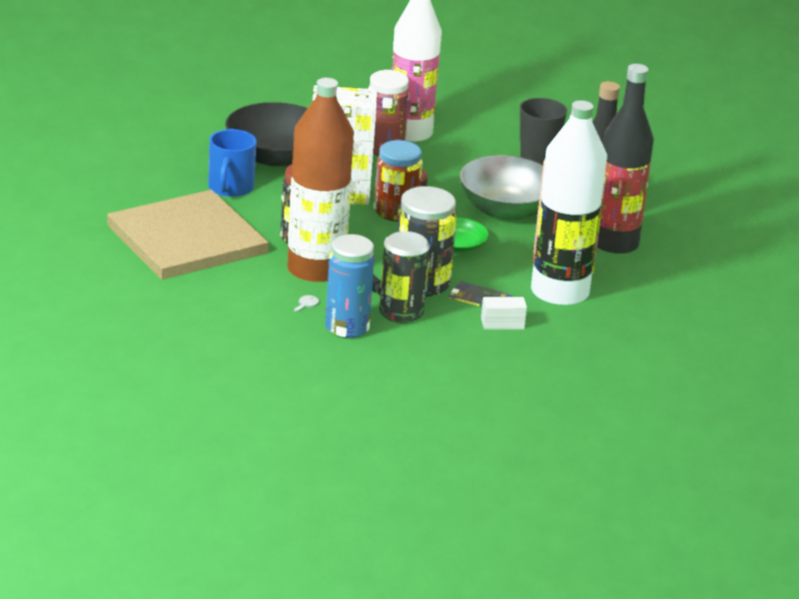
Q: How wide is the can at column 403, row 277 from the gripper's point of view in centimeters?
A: approx. 6 cm
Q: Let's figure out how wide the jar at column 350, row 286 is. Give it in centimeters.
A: approx. 6 cm
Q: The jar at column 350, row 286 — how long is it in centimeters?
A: approx. 15 cm
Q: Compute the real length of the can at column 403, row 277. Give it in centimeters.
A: approx. 13 cm
